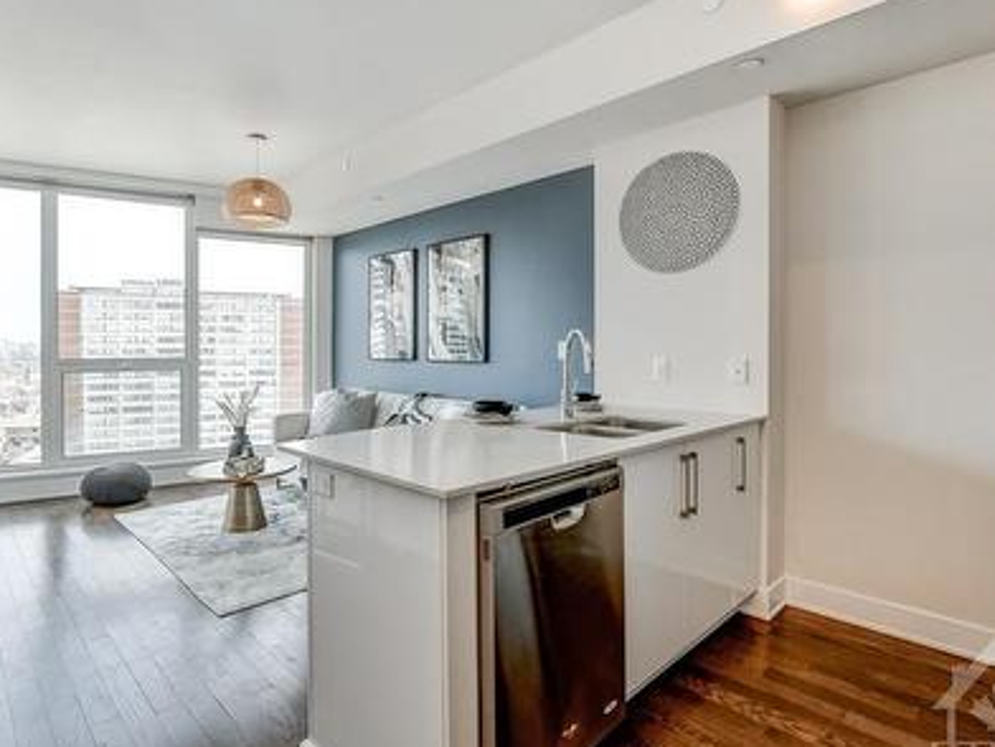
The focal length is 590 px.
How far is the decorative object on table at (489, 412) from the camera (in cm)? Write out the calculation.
Edges: (467, 412), (517, 412)
True size ≈ 22.3 cm
Apparent size = 517 - 467 = 50 px
Distance from the camera = focal length × true size / apparent size = 590 × 22.3 / 50 = 263.1 cm
